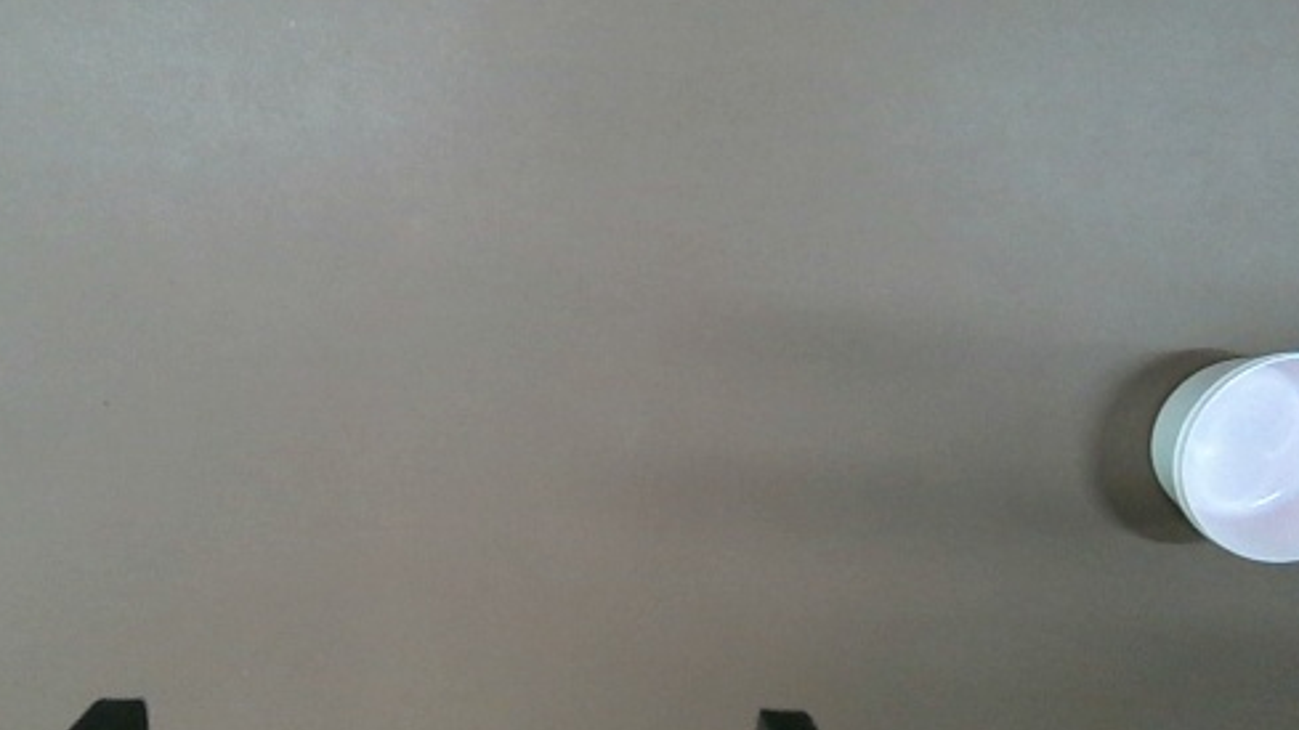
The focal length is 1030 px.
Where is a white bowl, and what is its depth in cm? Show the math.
Location: (1257, 436)
Opposite edges: (1256, 359), (1256, 558)
Apparent span = 558 − 359 = 199 px
Real span ≈ 11.4 cm
Depth = focal length × real span ÷ apparent span = 1030 × 11.4 ÷ 199 = 59.0 cm
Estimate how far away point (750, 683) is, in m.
0.65
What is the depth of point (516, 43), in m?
0.59
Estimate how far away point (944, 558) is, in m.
0.63
